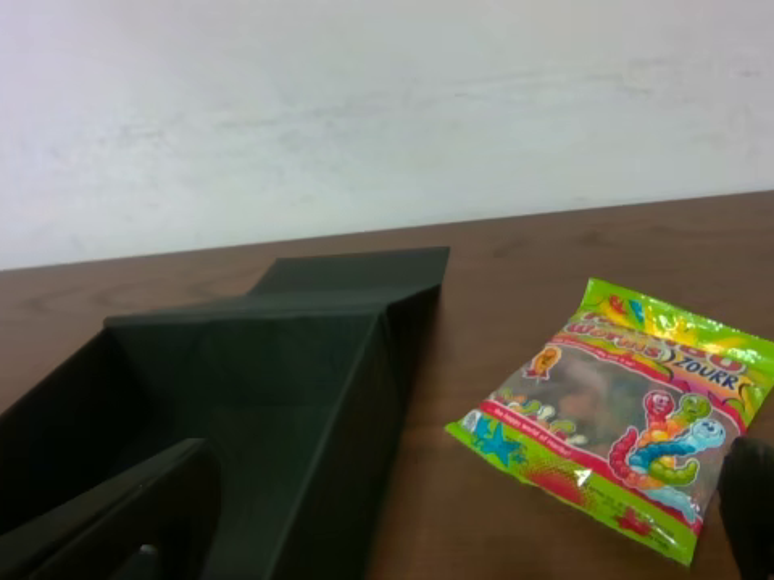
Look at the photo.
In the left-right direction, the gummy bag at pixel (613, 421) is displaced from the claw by 8.2 centimeters right.
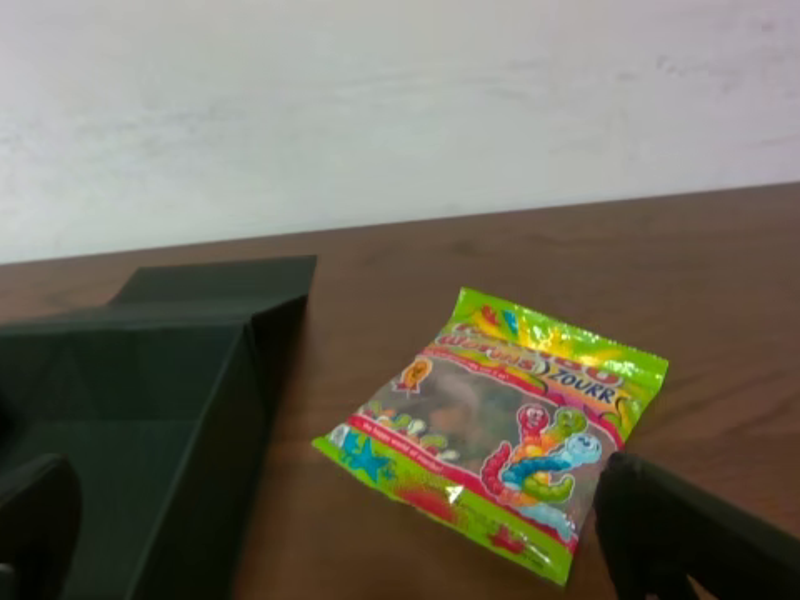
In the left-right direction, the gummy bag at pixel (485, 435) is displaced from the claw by 8.2 centimeters right.
